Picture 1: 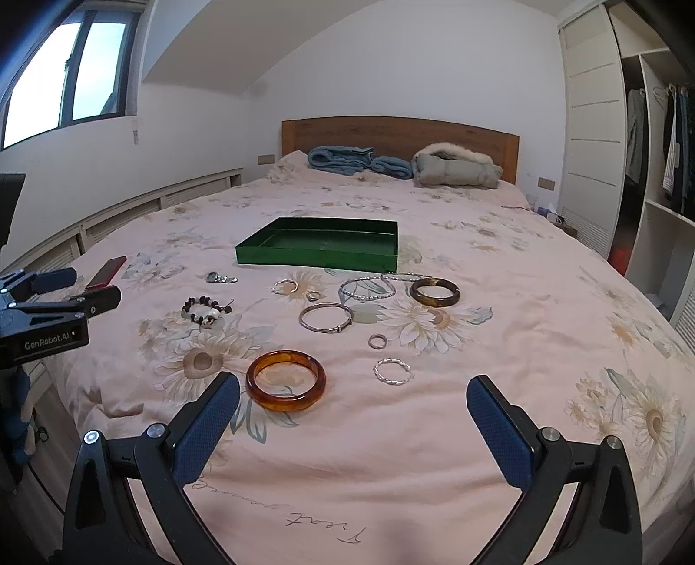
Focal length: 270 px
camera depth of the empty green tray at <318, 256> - 448 millimeters
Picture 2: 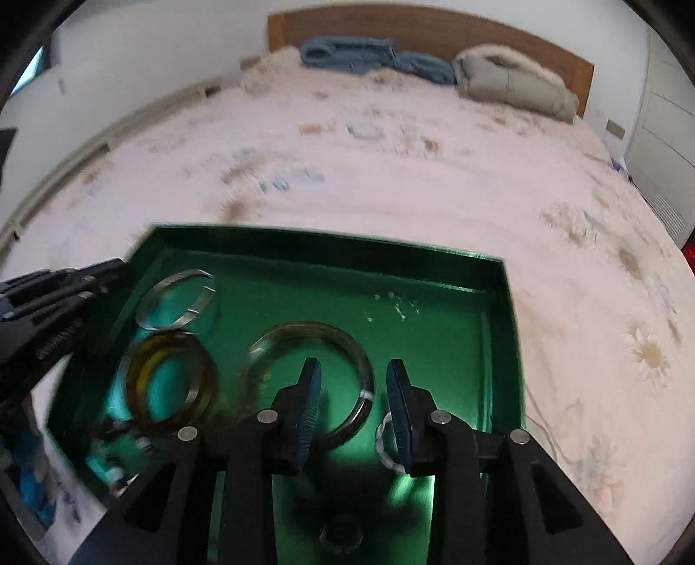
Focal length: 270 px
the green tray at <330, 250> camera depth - 185 millimeters
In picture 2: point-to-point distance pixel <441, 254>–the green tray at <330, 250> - 76 millimeters
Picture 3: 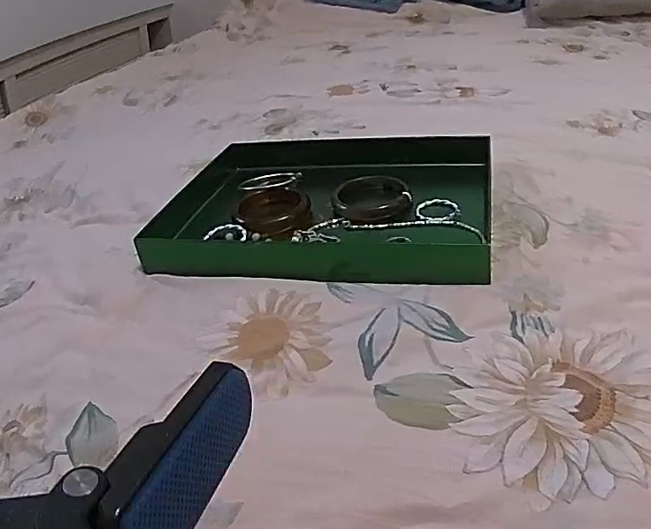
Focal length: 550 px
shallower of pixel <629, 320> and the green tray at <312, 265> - pixel <629, 320>
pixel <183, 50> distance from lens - 1366 millimeters
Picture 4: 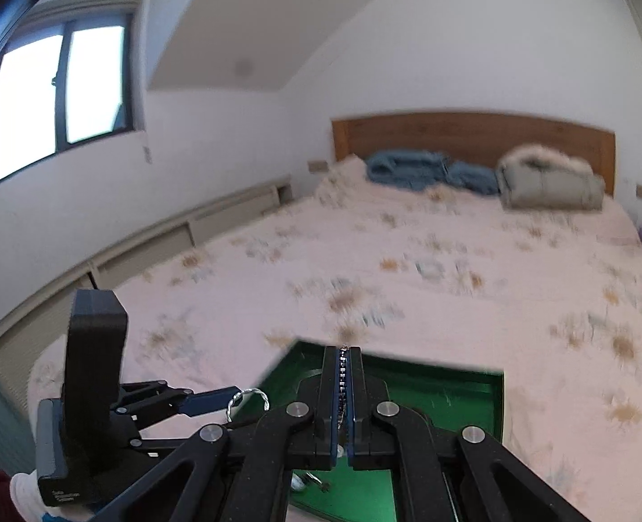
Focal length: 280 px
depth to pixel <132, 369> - 422 millimeters
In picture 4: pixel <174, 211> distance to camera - 1370 millimeters
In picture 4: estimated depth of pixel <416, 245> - 756 millimeters
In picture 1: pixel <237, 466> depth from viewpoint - 164 millimeters
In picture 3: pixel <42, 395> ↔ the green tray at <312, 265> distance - 230 millimeters
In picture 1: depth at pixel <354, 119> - 1696 millimeters
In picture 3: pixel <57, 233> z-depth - 568 millimeters
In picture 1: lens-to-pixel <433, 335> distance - 305 millimeters
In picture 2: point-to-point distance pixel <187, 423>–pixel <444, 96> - 1104 millimeters
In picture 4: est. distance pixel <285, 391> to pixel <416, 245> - 566 millimeters
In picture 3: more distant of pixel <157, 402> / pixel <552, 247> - pixel <552, 247>
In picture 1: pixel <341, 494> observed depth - 152 millimeters
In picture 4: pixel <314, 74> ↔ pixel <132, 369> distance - 2037 millimeters
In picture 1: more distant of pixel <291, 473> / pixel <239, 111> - pixel <239, 111>
